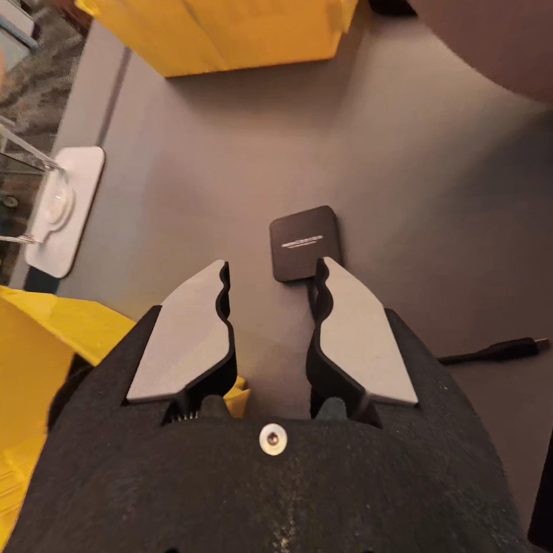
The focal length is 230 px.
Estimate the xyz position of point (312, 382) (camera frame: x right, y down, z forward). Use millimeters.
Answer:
(12, 35, 77)

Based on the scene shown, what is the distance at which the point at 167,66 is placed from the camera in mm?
315

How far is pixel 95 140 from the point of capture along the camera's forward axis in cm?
40.1

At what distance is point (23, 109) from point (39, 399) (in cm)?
392.9

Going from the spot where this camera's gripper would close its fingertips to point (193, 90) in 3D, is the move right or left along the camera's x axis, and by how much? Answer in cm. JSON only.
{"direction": "left", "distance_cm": 11.1}

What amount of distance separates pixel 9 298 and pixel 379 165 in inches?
14.39

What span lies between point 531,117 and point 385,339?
210 millimetres

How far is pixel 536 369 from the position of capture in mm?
142

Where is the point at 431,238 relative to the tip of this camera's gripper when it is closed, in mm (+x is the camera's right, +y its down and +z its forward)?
(119, -20, 31)

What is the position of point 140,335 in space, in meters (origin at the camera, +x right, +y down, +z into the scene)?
(-0.046, 0.020, 0.078)

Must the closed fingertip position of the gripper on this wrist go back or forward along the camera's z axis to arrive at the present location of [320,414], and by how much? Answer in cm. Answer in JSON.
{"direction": "back", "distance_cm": 8.6}

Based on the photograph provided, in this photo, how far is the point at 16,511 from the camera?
22.6 centimetres

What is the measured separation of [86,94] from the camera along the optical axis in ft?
1.44

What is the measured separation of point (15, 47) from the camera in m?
2.64

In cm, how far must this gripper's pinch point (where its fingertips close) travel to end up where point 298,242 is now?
7.0

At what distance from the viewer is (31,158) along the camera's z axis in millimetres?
2310

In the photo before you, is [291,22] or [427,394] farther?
[291,22]

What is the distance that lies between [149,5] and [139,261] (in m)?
0.27

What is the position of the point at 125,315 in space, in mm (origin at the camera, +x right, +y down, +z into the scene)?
(-197, 51, 303)

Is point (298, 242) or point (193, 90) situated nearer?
point (298, 242)

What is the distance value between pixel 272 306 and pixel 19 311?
0.29 meters

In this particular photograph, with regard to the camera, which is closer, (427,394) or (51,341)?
(427,394)

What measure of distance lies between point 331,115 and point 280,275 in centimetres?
16.3

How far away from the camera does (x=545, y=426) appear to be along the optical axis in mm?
137

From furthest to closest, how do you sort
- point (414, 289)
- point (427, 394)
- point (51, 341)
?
point (51, 341), point (414, 289), point (427, 394)

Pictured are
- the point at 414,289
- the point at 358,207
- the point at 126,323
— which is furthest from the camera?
the point at 126,323

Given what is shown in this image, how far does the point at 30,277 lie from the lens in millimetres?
422
